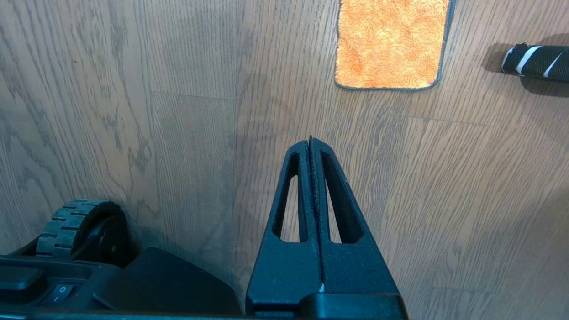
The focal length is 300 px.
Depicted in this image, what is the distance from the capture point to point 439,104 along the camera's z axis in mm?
404

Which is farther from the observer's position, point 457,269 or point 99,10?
point 457,269

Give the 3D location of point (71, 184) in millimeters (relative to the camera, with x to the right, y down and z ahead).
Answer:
(-361, 42, 494)

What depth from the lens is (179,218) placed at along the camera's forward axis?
505 millimetres

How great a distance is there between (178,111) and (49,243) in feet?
0.80

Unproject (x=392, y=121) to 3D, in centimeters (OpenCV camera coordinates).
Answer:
(15.3, -5.4, 41.7)

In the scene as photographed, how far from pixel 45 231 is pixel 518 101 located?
662mm

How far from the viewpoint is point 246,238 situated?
0.51 meters

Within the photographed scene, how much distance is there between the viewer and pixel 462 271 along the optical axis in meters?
0.51

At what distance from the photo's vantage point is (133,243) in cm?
53.2

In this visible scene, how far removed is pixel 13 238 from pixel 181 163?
0.38 metres

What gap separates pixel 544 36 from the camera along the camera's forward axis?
36.5 cm

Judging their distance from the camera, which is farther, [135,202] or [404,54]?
[135,202]

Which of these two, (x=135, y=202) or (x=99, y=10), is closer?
(x=99, y=10)

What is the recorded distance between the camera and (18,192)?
506mm

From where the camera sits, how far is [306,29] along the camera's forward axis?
381 mm

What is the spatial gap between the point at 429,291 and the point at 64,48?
0.70 meters

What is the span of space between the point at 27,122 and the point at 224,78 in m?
0.33

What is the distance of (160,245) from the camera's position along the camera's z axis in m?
0.53

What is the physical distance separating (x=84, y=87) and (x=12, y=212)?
292 mm

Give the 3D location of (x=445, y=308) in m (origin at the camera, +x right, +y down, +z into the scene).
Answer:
(0.300, 0.278, 0.542)
